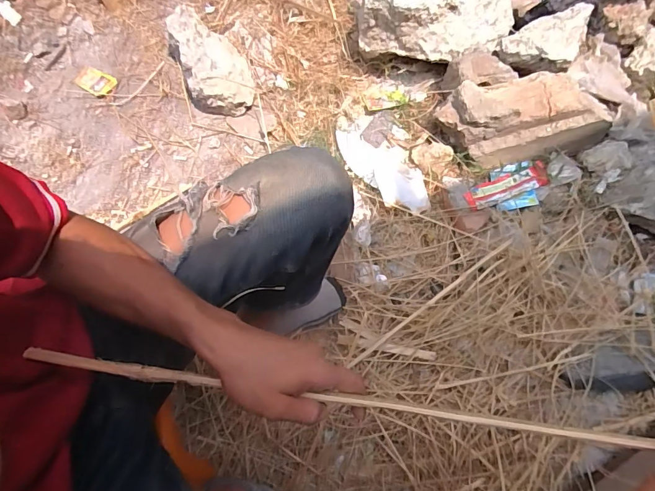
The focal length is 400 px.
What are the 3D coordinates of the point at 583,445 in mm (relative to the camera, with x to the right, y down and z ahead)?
(458, 357, 707)

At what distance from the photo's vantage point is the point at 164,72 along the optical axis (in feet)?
3.473

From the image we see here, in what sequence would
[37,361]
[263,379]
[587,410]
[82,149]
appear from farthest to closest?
[82,149] → [587,410] → [37,361] → [263,379]

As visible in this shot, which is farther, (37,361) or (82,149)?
(82,149)

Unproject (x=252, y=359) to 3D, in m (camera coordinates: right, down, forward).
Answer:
(-0.066, 0.101, 0.348)

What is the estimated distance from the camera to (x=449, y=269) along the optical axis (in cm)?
85.1

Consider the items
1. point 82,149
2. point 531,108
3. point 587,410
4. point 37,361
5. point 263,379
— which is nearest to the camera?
point 263,379

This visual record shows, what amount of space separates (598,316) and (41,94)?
140.3 centimetres

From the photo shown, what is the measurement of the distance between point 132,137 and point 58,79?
0.860ft

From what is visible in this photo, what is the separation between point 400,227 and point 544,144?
367 mm

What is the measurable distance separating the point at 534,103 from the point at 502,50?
0.690 ft

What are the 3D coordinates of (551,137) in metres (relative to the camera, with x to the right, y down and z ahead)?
(0.491, -0.237, 0.870)

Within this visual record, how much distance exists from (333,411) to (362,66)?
85.6 cm

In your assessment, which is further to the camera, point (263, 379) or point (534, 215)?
point (534, 215)

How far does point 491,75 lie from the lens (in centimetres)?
90.7

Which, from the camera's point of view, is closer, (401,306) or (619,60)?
(401,306)

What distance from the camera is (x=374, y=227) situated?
3.048 feet

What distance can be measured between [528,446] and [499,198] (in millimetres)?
512

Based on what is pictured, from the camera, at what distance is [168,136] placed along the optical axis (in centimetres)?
101.5

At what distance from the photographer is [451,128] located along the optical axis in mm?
897

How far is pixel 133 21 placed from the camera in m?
1.091

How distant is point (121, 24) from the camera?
108.8 cm

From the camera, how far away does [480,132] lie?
0.859 meters
